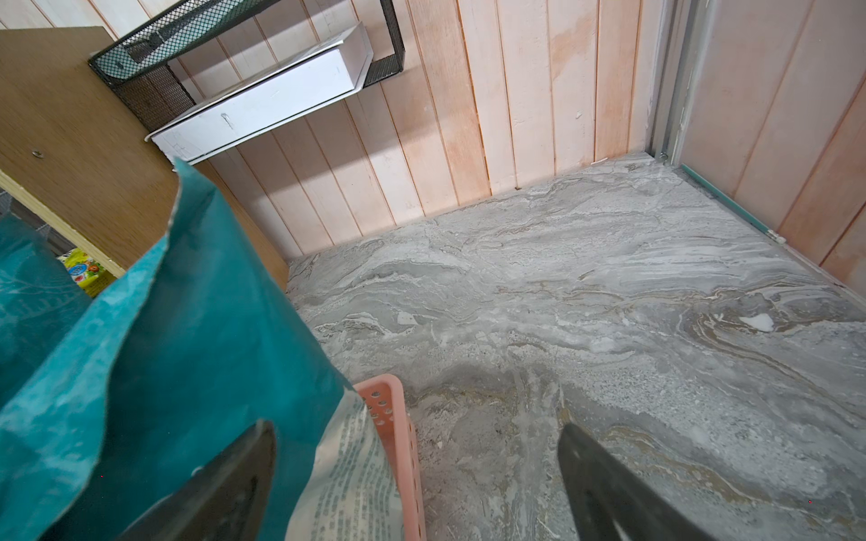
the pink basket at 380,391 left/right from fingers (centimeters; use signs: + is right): -3.6
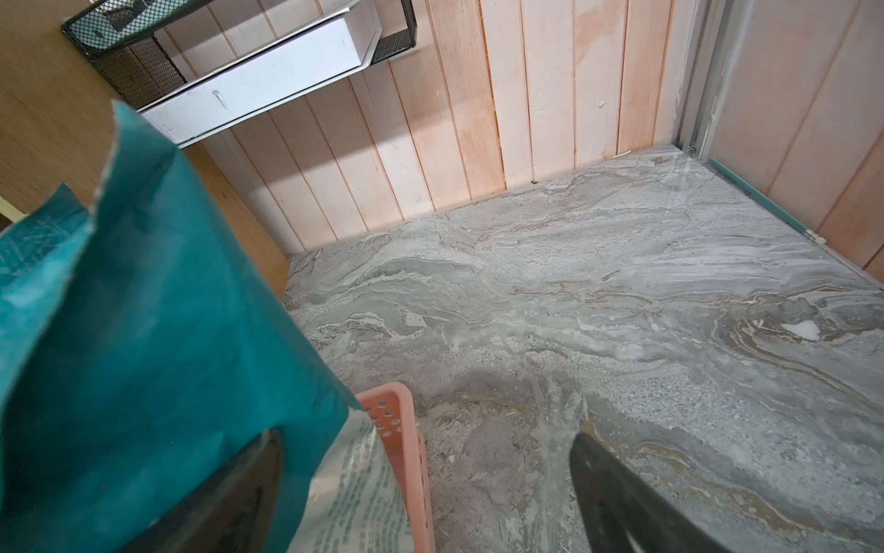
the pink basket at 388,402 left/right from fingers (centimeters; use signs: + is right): -3.3
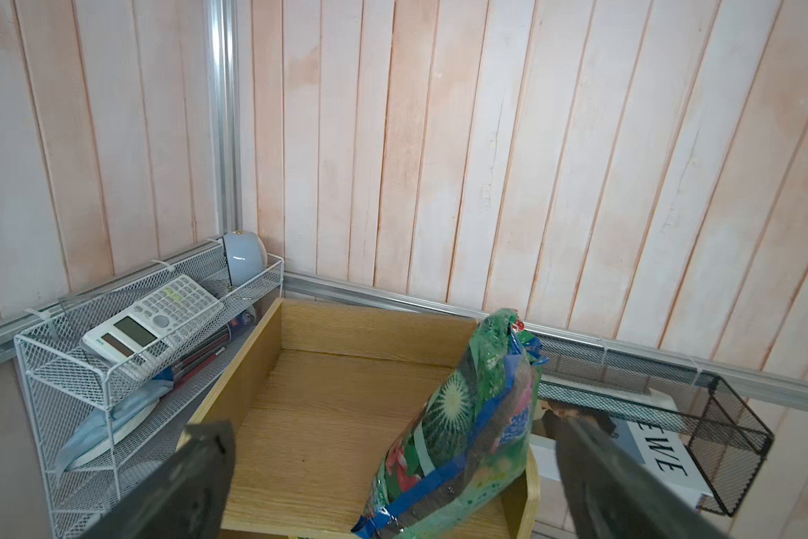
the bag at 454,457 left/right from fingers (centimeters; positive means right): 4.3
